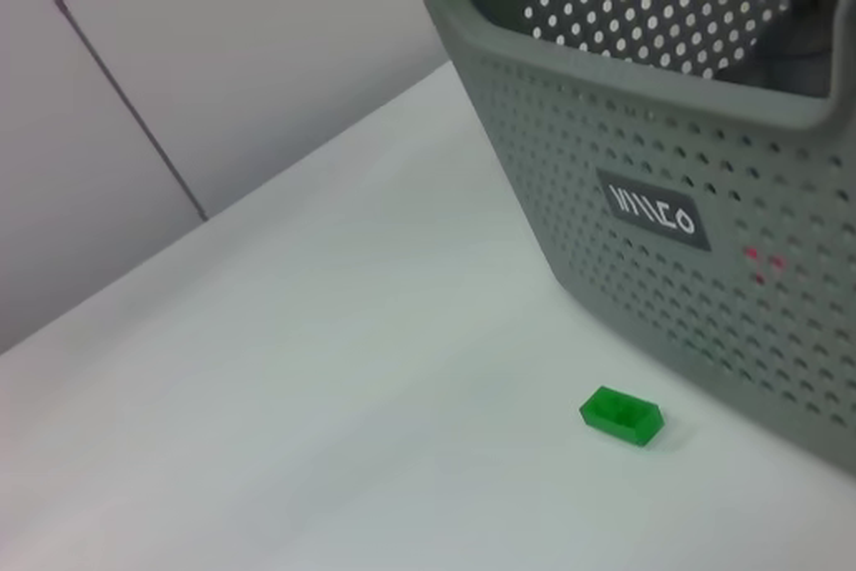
Give your best guess for how wide the small green block located at (621, 415) is. In mm, please. Format: JSON

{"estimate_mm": 18}

How long is the small green block located at (621, 415) physically in mm? Format: JSON

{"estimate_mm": 34}

Estimate how far from the lens the small green block located at (621, 415) is. In mm, please. Format: JSON

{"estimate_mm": 401}

